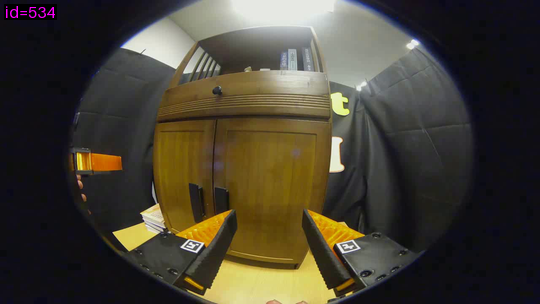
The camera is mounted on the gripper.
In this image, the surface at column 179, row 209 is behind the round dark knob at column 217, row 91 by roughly six centimetres.
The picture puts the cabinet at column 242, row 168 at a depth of thirty-two centimetres.
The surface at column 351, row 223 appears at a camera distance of eighty-four centimetres.
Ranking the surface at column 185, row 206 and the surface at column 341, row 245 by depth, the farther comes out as the surface at column 185, row 206.
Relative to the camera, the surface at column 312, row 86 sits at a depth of twenty-seven centimetres.
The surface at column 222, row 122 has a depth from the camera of thirty-two centimetres.
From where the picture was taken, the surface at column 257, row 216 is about thirty-two centimetres away.
